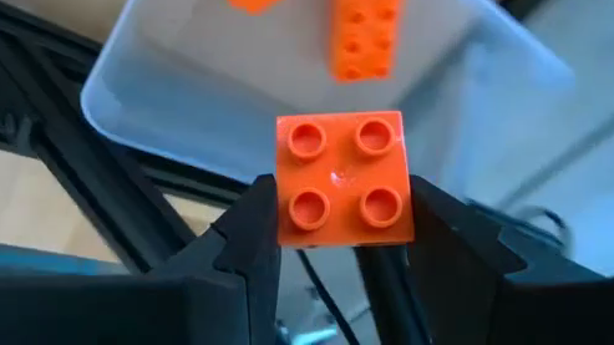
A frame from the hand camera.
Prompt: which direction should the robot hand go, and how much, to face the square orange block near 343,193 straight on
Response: 0.0 inches to the right and 0.3 inches up.

